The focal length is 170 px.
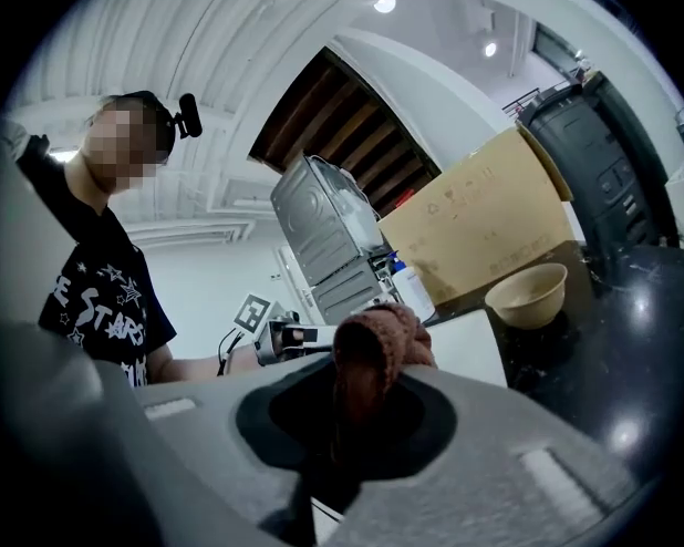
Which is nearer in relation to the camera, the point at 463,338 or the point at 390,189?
the point at 463,338

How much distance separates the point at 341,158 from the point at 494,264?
6.302ft

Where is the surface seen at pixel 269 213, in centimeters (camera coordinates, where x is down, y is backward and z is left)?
(-88.7, -229.1, 107.2)

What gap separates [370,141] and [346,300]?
1705mm

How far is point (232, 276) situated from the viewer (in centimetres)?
216.7

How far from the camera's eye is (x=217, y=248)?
2.15 meters

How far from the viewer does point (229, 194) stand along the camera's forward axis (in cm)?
174.8

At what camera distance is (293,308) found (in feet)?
8.74

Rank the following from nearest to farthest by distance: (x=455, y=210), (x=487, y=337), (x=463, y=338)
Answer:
(x=487, y=337) < (x=463, y=338) < (x=455, y=210)

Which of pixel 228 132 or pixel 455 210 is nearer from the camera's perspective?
pixel 455 210

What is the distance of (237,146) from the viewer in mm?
1211

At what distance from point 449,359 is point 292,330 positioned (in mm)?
245

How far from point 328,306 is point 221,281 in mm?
1828

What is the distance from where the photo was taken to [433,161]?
178.9cm

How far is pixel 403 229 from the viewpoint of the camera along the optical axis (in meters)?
0.48

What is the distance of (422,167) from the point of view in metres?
1.73

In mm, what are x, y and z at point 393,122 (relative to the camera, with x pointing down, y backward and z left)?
(-1538, -1311, -513)
